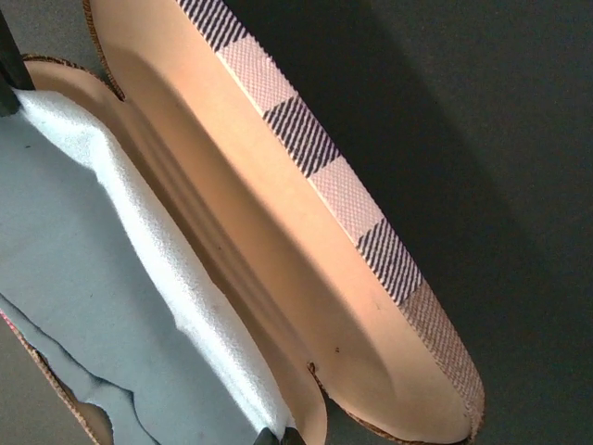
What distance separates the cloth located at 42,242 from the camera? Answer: 10.8 cm
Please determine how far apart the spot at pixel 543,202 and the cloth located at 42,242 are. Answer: 14.9 cm
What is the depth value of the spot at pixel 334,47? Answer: 13.0 cm
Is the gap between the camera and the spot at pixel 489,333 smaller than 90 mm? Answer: Nope
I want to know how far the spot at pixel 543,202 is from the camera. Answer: 12.7 cm
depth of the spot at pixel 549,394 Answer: 13.3 cm
